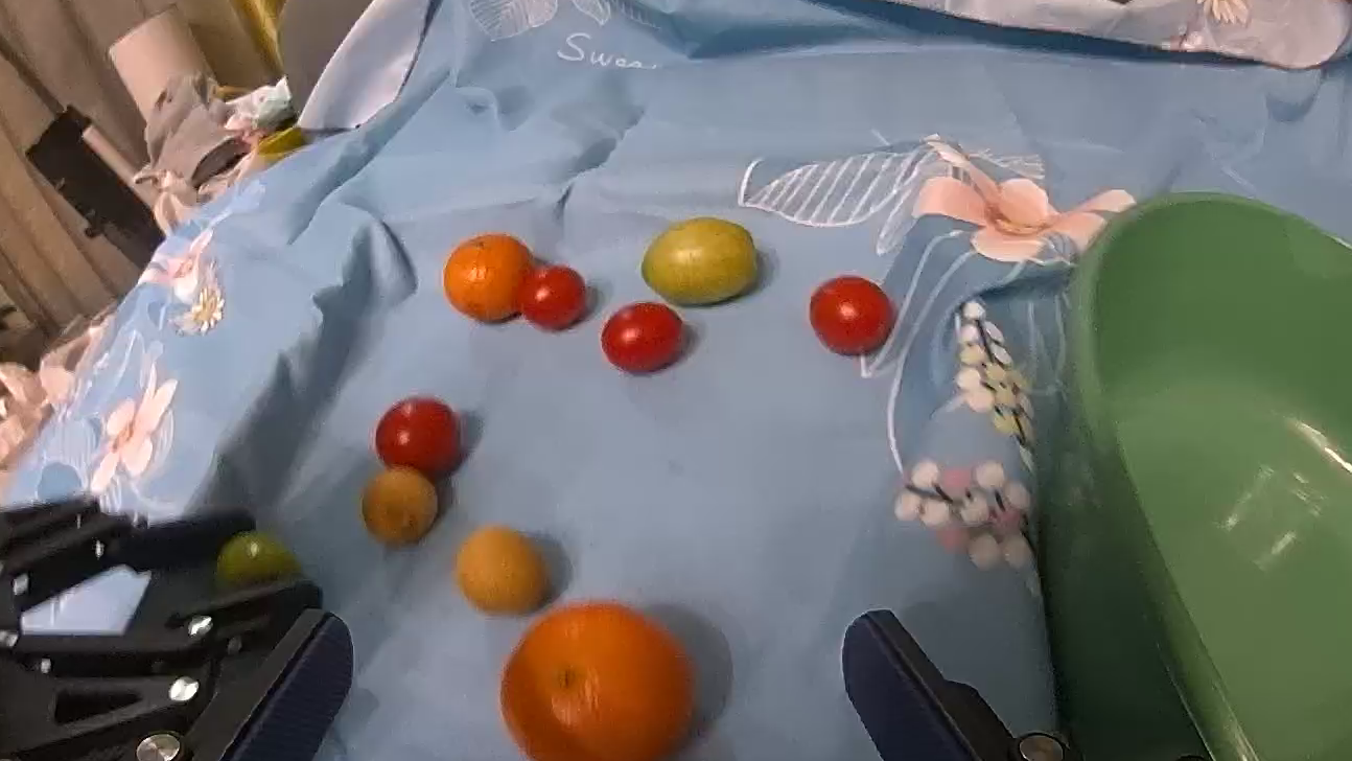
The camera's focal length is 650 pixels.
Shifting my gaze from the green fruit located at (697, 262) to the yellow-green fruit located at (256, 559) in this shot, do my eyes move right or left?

left

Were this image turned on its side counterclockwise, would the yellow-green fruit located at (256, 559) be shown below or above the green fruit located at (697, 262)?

below

